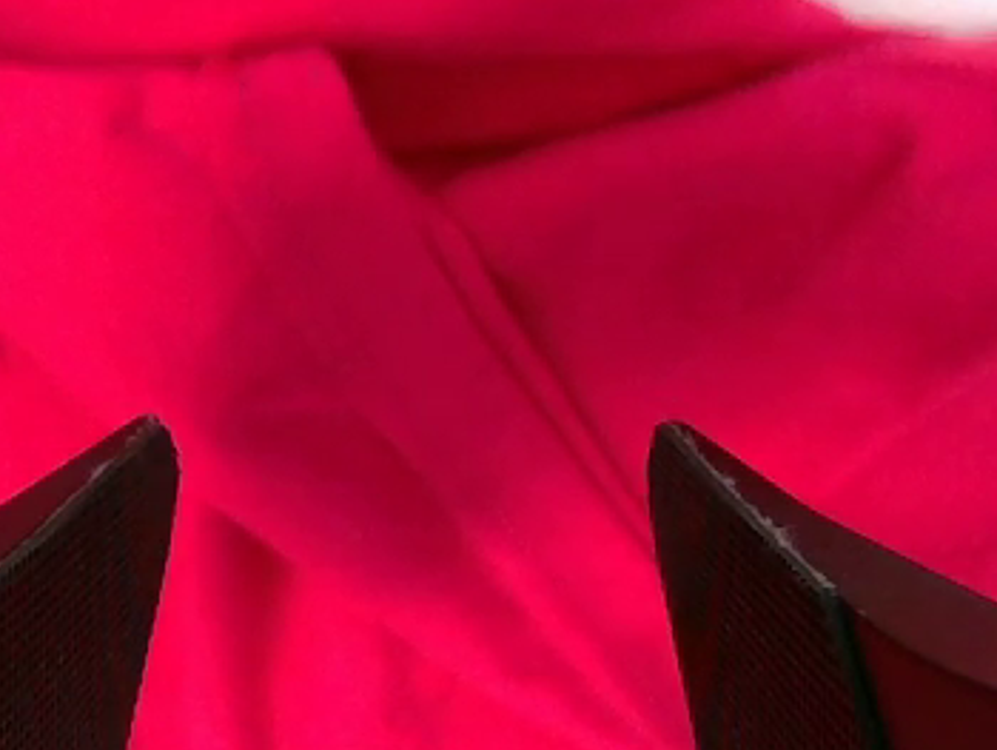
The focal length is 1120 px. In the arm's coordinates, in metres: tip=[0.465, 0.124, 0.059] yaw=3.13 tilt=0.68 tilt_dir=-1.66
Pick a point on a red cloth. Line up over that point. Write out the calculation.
Red cloth: at (38, 47)
Going straight down, the gripper lands at: (399, 399)
Error right in the picture ~ -0.055 m
Error up in the picture ~ 0.053 m
Picture right, in the arm's axes = (cos(yaw), sin(yaw)) = (cos(3.13), sin(3.13)) = (-1.000, 0.012)
Picture up, in the arm's axes = (-sin(yaw), cos(yaw)) = (-0.012, -1.000)
Move = error right * picture right + error up * picture up = -0.055 * (-1.000, 0.012) + 0.053 * (-0.012, -1.000) = (0.054, -0.054) m
Target = tip + move = (0.465, 0.124) + (0.054, -0.054) = (0.519, 0.070) m
Distance to move = sqrt(0.054**2 + (-0.054)**2) = 0.076 m
Lined up before the move (within 0.02 m)? 0.076 >= 0.02, so no
